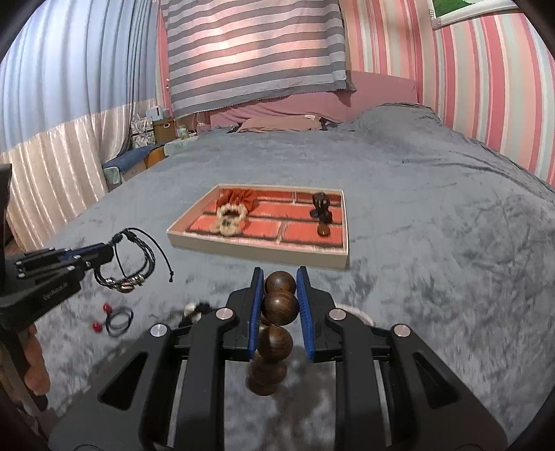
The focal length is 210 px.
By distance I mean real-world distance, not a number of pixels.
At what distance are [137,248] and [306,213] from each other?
1.260ft

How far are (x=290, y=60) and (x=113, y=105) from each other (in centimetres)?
171.4

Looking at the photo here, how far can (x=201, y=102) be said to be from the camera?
1.749 metres

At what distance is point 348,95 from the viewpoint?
1580mm

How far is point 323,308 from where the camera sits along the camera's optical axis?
0.081 metres

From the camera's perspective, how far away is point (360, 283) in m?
0.292

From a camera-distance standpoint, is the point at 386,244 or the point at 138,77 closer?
the point at 386,244

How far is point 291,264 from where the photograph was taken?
1.104 ft

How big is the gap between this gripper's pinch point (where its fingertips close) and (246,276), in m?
0.202

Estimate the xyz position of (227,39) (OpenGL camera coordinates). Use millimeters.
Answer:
(-461, 1672, -1404)

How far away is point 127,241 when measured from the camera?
406 mm

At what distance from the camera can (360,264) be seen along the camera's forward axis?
0.328m

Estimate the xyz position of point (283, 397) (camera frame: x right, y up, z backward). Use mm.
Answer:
(7, -182, -165)

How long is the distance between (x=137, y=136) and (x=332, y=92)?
6.327 ft

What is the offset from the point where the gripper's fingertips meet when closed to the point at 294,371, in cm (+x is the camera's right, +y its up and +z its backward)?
(1.8, -12.8, -6.2)

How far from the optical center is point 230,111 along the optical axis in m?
1.790

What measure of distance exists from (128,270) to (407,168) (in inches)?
34.22

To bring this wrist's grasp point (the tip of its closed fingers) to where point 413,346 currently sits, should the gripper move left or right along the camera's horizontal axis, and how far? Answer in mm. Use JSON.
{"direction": "right", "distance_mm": 44}

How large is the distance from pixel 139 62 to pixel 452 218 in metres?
2.713

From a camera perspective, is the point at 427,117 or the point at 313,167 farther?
the point at 427,117

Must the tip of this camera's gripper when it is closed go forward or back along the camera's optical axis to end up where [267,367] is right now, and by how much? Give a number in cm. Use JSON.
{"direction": "back", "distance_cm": 3.8}

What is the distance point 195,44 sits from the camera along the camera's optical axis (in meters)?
1.428

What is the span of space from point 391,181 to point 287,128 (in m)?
1.139

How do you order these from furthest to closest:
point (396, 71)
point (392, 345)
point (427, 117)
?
point (396, 71)
point (427, 117)
point (392, 345)

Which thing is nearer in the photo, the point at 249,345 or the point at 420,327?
the point at 249,345

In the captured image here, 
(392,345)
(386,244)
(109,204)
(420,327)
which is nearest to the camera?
(392,345)

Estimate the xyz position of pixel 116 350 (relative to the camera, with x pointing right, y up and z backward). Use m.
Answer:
(-0.219, -0.176, -0.188)
